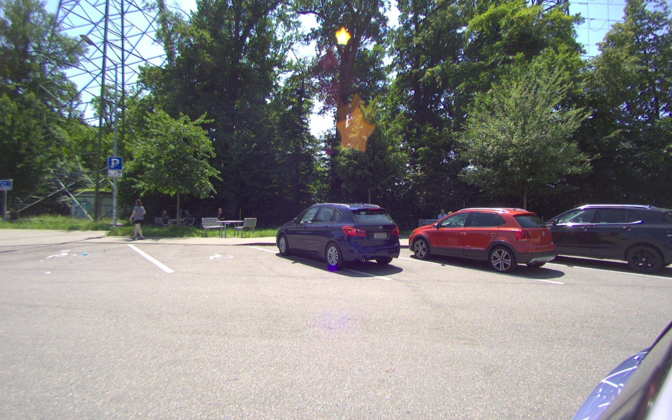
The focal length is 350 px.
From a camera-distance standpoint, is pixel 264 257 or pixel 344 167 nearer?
pixel 264 257

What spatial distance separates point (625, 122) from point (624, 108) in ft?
4.63

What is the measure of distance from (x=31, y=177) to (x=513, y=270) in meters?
33.8

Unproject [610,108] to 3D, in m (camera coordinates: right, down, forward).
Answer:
(18.03, -6.46, 23.56)

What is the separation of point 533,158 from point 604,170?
7332 millimetres

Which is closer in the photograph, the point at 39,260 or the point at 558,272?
the point at 558,272

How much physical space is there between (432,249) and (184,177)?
43.9ft

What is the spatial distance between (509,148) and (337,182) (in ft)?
43.7

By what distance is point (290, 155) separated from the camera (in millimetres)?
28236

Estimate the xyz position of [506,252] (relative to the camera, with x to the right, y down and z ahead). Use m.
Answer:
(3.96, 0.95, 8.33)

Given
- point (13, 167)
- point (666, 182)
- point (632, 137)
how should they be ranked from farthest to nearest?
1. point (13, 167)
2. point (632, 137)
3. point (666, 182)

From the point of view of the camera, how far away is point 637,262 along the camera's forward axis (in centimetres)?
871

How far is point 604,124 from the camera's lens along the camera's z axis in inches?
815

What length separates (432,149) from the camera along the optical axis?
2547cm

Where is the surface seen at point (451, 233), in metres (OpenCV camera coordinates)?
(3.10, 0.60, 9.56)

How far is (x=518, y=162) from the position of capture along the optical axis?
54.3 ft

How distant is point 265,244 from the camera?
13200 mm

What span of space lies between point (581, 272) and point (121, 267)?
10.7m

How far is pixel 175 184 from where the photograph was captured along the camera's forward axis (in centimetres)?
1810

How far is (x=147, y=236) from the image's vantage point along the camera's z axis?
16218 millimetres

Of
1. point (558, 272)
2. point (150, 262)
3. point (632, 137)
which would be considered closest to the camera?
point (558, 272)

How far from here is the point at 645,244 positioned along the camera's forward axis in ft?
28.1

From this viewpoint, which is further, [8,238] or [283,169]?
[283,169]
